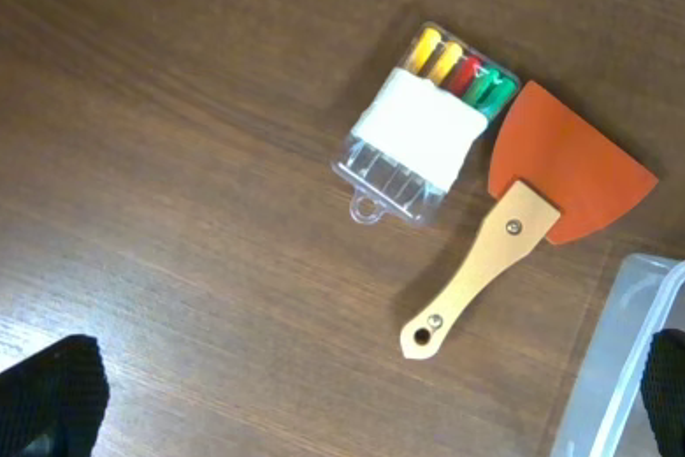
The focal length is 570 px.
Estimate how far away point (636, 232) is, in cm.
35.7
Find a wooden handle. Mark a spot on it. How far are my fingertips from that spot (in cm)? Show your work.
Where the fingertips would meet: pixel (373, 363), depth: about 9.5 cm
Wooden handle: pixel (520, 220), depth: about 34.9 cm
Forward = object depth - fingertip depth = 34.9 - 9.5 = 25.4 cm
Right of the fingertips: about 8.7 cm
Down from the fingertips: about 0.2 cm
Distance = sqrt(forward^2 + right^2 + down^2) = sqrt(25.4^2 + 8.7^2 + 0.2^2) = 26.8 cm
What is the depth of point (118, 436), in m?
0.389
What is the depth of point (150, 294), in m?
0.389
